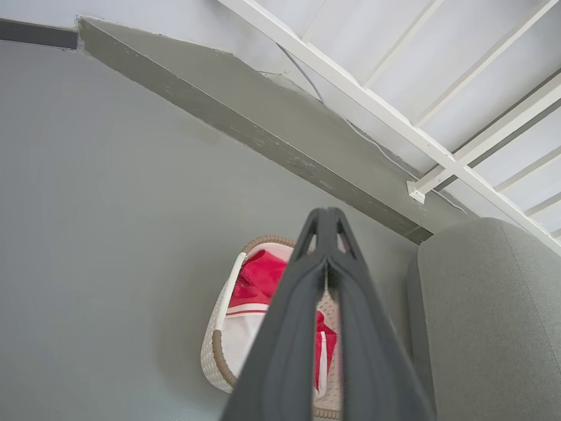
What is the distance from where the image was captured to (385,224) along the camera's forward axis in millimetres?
877

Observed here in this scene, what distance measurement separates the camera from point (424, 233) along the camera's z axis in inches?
34.50

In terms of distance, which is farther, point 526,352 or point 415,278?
point 415,278

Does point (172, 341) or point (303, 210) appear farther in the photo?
point (303, 210)

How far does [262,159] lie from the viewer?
76.9cm

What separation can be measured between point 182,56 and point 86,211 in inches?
17.45

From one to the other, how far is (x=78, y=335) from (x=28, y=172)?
0.896 ft

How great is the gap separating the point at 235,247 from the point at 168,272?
0.440 feet

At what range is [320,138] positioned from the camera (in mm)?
835

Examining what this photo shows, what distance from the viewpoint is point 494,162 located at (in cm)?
98.9

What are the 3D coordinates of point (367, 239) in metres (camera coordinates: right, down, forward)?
(0.250, 0.083, 0.803)

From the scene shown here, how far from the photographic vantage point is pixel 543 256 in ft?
1.710

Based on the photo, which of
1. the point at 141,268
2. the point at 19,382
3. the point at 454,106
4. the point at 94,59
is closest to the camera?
the point at 19,382

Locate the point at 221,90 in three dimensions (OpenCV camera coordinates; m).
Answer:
(-0.144, -0.297, 0.719)

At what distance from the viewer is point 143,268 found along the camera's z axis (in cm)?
49.5

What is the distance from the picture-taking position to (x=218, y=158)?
27.52 inches

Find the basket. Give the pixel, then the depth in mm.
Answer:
(215, 344), 347 mm

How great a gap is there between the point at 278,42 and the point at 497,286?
2.346ft
